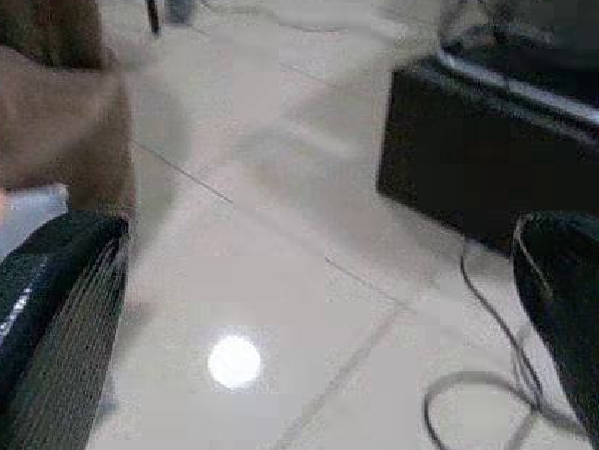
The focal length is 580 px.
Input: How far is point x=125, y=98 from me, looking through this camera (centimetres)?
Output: 98.8 cm.
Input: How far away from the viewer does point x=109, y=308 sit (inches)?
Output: 3.7 in.
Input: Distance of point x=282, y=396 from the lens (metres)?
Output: 0.908 m.
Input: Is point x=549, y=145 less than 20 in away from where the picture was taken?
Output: No.
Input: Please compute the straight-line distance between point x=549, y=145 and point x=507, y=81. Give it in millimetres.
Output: 124 mm.
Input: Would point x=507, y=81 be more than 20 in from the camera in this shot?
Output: Yes.
